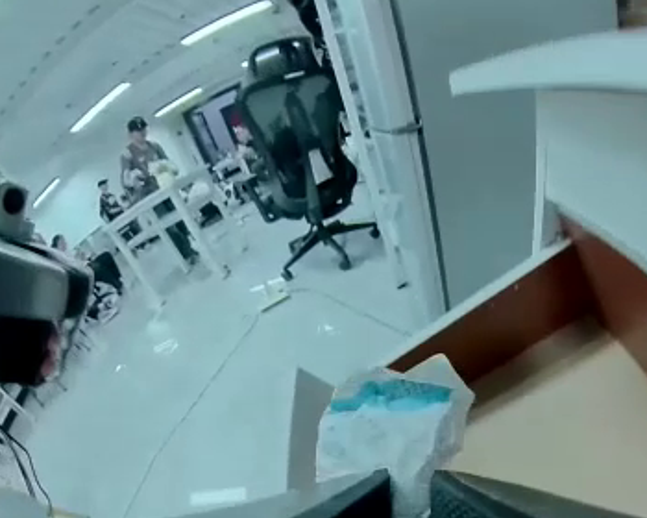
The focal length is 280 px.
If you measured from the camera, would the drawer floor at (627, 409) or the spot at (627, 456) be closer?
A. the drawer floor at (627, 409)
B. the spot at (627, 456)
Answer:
B. the spot at (627, 456)
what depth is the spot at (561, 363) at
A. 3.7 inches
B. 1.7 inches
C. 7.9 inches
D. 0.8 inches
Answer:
C. 7.9 inches
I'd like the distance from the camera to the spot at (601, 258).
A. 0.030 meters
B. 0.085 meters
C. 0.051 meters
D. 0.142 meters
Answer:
D. 0.142 meters
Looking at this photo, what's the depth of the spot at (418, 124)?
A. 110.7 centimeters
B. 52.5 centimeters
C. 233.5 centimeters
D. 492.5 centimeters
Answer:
B. 52.5 centimeters
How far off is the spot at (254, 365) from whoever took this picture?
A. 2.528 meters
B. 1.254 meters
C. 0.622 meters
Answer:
B. 1.254 meters
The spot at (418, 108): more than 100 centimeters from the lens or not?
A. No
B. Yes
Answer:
A. No
